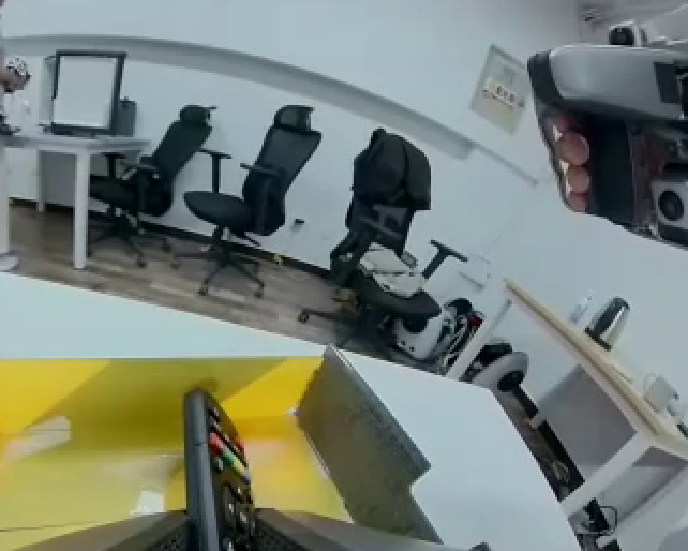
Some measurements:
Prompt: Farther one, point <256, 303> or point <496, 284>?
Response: Point <496, 284>.

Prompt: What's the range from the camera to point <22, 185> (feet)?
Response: Roughly 6.2 feet.

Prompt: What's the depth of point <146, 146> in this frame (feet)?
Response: It's roughly 7.1 feet from the lens.

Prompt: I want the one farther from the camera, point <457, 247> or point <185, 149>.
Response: Point <457, 247> is the more distant one.

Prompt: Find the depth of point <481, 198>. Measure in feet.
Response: Point <481, 198> sits about 9.5 feet away.

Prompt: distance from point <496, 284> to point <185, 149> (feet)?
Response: Around 9.3 feet, point to point.

